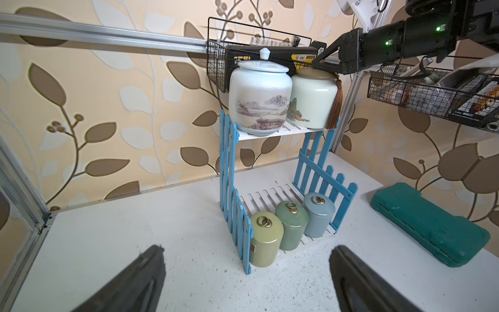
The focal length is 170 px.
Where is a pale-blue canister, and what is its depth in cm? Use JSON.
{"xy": [259, 103], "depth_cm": 30.5}
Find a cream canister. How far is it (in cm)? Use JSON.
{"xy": [310, 99], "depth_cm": 38.2}
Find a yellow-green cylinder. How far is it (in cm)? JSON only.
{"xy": [266, 243], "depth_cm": 35.2}
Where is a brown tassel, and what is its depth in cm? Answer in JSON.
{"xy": [334, 108], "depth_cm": 39.4}
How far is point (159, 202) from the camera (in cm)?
54.1
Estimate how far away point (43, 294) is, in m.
0.329
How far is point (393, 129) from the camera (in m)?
0.747
